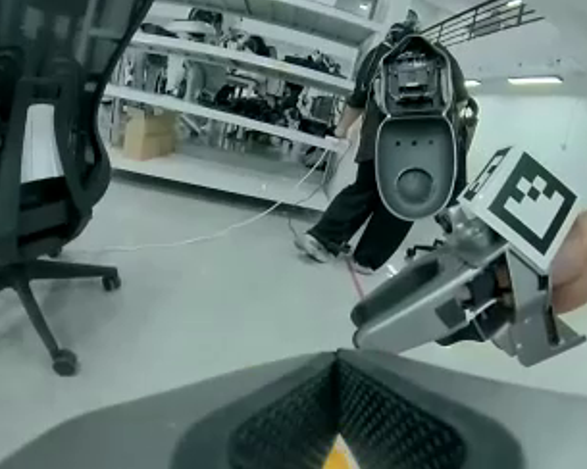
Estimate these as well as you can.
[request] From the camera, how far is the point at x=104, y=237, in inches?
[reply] 54.6
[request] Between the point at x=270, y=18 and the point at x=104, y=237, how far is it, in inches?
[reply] 78.1
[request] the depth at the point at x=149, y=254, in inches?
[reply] 53.5
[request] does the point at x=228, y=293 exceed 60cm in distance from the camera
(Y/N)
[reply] Y
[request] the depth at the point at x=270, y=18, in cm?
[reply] 197.6
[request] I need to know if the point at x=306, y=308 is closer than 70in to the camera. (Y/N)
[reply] Y
